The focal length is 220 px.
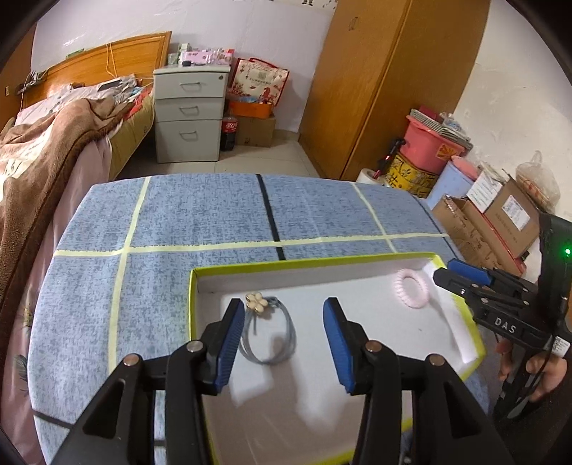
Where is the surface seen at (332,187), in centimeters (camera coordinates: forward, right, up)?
(32.3, 6.9, 6.8)

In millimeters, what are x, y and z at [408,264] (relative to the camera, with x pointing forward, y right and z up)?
(229, 143, -36)

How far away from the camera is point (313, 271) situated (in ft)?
0.609

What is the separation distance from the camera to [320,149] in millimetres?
1306

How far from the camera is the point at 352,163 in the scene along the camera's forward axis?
3.420 ft

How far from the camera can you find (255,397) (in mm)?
120

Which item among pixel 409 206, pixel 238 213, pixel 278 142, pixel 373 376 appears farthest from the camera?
pixel 278 142

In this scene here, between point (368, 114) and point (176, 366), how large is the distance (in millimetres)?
1067

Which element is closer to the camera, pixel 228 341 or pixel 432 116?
pixel 228 341

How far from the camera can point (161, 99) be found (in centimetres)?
84.9

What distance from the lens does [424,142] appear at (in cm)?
80.0

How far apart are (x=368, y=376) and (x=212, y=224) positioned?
0.201 m

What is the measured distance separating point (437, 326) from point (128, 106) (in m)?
1.301

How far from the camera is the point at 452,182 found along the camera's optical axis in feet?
2.512

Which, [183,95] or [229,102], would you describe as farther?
[229,102]

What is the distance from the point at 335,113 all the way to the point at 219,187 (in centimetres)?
108.1

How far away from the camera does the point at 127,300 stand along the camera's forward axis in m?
0.142

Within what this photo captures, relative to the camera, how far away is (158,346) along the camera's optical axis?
0.127m

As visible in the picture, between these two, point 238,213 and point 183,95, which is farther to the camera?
point 183,95

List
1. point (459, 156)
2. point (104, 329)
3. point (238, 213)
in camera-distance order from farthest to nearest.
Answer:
point (459, 156), point (238, 213), point (104, 329)

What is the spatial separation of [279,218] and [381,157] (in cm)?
98.6

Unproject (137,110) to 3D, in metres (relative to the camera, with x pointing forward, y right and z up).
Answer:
(0.755, -0.695, 0.594)

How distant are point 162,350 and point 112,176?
30.35 inches
